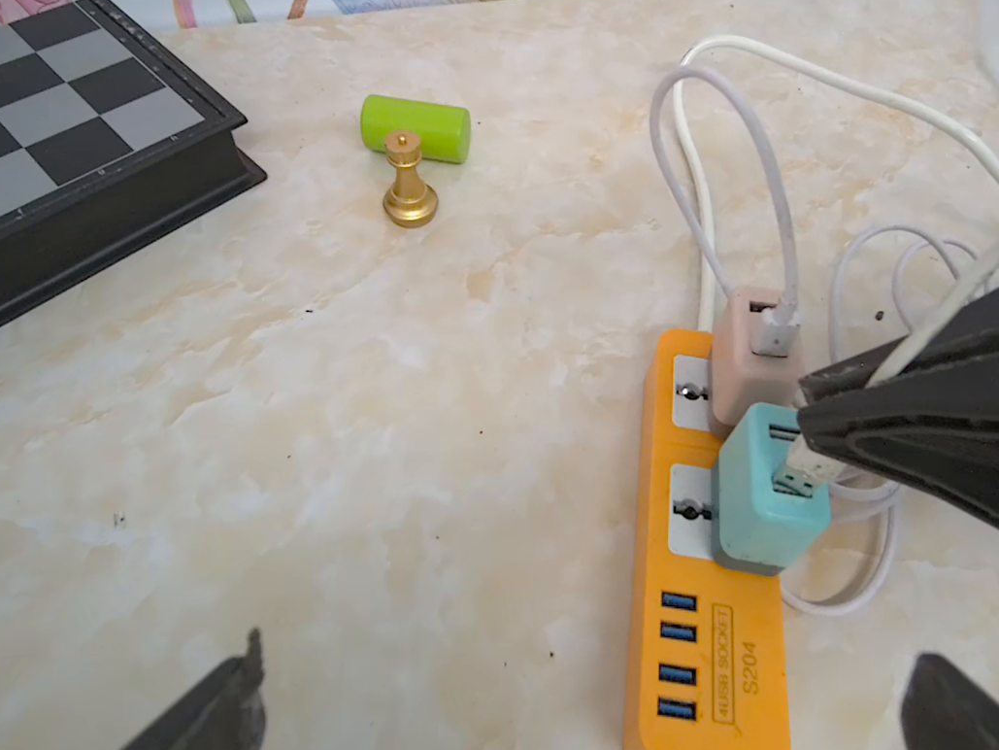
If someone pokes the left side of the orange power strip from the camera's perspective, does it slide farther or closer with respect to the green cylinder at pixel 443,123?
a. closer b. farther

b

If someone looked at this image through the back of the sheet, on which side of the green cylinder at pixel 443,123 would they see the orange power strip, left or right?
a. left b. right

a

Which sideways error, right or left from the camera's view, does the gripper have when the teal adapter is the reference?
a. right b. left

b

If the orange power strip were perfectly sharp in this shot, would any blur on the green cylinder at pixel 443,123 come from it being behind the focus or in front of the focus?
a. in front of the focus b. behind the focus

b

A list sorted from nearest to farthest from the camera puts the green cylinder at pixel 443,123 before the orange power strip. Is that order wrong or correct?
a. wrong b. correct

a

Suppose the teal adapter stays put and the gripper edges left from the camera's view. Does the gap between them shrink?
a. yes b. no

b

